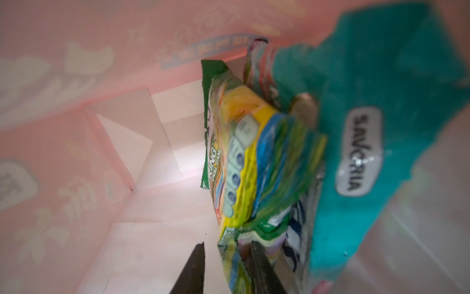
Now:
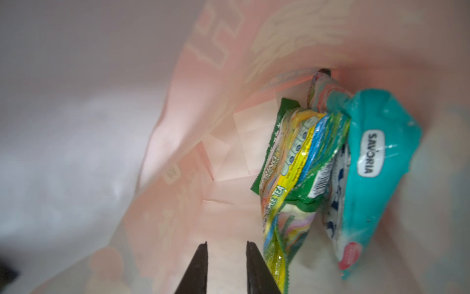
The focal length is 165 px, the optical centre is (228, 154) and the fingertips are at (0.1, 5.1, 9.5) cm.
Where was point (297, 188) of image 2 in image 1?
[251, 222]
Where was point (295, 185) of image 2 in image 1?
[248, 222]
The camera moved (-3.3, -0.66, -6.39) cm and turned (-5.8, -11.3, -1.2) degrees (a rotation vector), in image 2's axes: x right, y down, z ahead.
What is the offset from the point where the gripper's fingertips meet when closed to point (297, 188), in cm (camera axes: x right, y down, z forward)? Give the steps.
In image 1: (251, 222)
Lens distortion: small
Without the rotation = (251, 222) rotated by (5.8, 11.3, 1.2) degrees = (283, 207)
Shift in y = 207 - 188 = 19 px
Pixels from centre = 207 - 154 = 53 px
Depth = (focal length * move down - pixels from centre * move ahead) / shift = (165 * (-0.66) - 53 * (-6.39)) / 19 = (-108.9 - (-338.67)) / 19 = 229.77 / 19 = 12.1 cm
Right of the camera ≈ 5.1 cm
Down from the camera ≈ 2.3 cm
From the fingertips = (right, down, depth) - fingertips = (5.1, 2.3, 12.1) - (0.1, 5.1, 9.5) = (5.0, -2.8, 2.6) cm
Between the fingers? no
